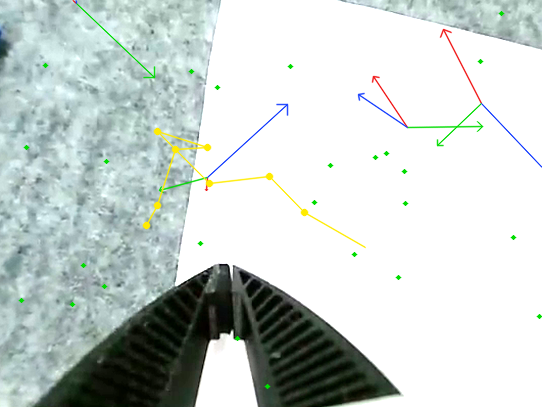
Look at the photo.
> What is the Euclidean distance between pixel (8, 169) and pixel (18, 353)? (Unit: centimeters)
5.2 cm
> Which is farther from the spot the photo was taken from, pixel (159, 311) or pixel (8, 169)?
pixel (8, 169)
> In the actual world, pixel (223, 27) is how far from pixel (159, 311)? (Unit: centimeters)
8.5 cm
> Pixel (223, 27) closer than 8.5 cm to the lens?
no
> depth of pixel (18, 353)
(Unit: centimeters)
13.0 cm
